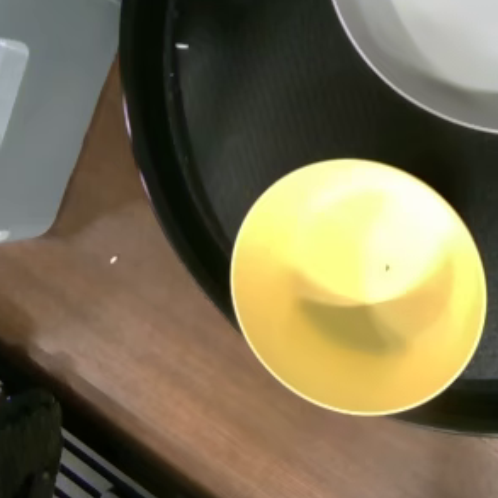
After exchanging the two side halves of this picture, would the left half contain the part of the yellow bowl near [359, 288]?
yes
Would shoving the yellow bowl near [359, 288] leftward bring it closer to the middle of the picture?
yes
